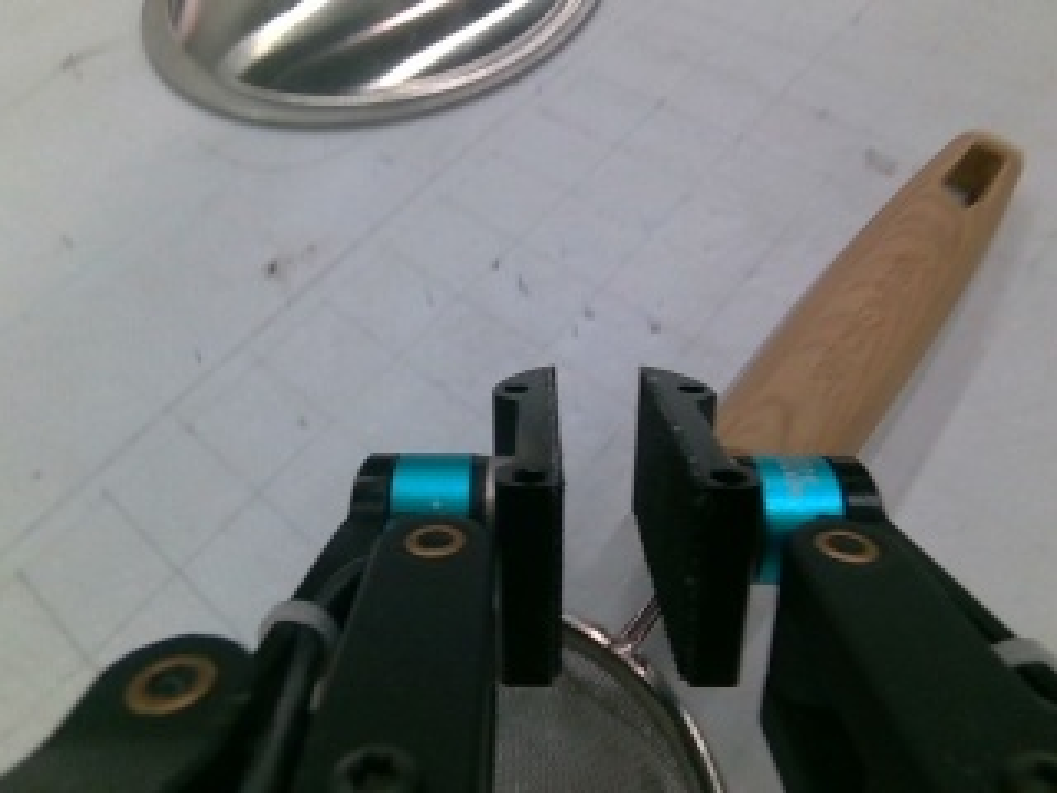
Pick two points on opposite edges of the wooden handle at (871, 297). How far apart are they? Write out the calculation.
Real size ~ 2.2 cm
Opposite edges: (830, 265), (926, 341)
Size in the image = sqrt((926 - 830)**2 + (341 - 265)**2) = 122 px
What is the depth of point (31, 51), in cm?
22.2
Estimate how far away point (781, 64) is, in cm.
19.4
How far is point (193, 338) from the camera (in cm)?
15.9
